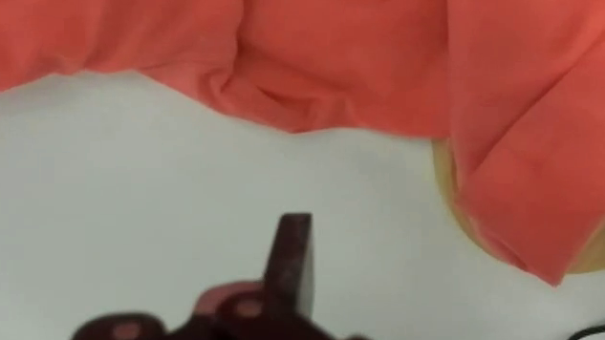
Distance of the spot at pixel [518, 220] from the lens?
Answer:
~27.0 centimeters
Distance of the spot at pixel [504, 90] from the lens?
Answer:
~25.9 centimeters
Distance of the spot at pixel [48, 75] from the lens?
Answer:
~26.9 centimeters
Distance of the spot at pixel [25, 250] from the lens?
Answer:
~31.0 centimeters
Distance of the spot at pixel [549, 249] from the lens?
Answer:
~26.8 centimeters
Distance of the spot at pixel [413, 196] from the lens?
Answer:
~32.0 centimeters
